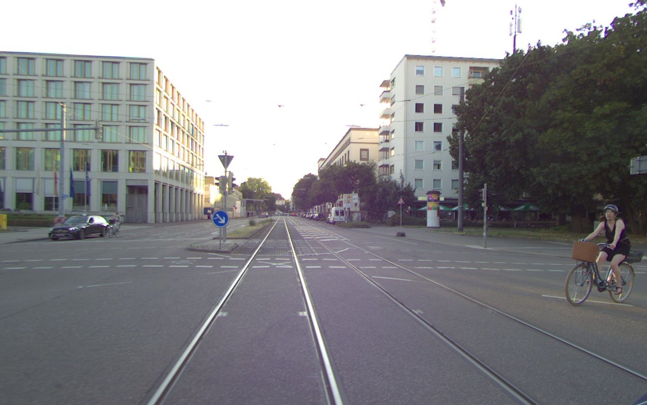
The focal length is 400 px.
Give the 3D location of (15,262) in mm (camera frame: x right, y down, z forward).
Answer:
(-8837, 1667, 11253)

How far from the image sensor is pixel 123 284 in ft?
25.7

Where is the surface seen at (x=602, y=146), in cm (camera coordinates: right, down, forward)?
(1613, -311, 2383)

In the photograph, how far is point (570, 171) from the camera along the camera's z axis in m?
24.4

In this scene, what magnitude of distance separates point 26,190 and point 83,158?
8.73 metres

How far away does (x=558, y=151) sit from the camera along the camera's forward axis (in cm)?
2718

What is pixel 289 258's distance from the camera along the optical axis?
42.5 ft

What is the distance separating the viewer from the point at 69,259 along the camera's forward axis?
38.9ft

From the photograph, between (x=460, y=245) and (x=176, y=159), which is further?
(x=176, y=159)

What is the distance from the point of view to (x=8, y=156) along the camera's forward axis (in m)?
54.9

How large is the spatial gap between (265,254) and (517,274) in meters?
7.88

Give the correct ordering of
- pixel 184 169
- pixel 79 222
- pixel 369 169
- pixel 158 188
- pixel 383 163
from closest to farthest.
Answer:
pixel 79 222 < pixel 369 169 < pixel 158 188 < pixel 383 163 < pixel 184 169

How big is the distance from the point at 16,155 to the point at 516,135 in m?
62.4

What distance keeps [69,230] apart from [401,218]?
35.9m

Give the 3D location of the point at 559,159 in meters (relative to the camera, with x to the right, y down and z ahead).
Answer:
(15.51, -2.70, 27.04)

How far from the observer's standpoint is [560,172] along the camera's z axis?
24682 millimetres

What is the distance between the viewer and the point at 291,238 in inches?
937

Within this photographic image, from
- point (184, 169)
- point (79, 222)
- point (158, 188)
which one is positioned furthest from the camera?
point (184, 169)

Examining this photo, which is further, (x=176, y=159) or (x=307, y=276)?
(x=176, y=159)

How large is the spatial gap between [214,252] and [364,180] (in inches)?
1635

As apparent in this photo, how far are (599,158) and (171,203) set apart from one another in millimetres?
60577

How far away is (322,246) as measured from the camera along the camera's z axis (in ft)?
58.3
